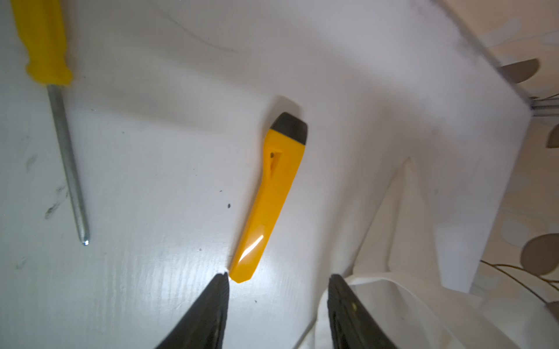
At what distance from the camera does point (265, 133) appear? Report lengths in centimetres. ~17.8 centimetres
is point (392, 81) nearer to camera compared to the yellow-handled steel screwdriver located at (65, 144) no
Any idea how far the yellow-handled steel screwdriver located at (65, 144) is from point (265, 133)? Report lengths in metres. ~0.134 metres
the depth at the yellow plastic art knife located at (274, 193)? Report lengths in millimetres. ~176 millimetres
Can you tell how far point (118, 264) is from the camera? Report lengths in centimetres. ~14.7 centimetres
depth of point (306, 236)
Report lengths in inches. ~8.8 inches
